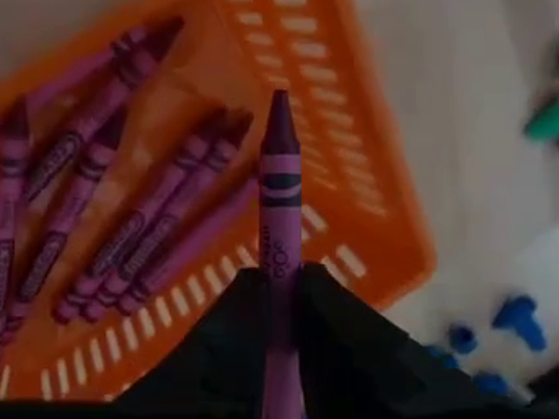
### If you ran np.fliplr on the photo, which side would the magenta crayon at (178, 256) appear on, right or left?
right

### From the camera's perspective, should a hand pushing the purple crayon at (98, 154) sideways away from the gripper start on its left or right side?
right

### Pulling the purple crayon at (98, 154) toward the side edge of the photo it's farthest from: left or right?
right

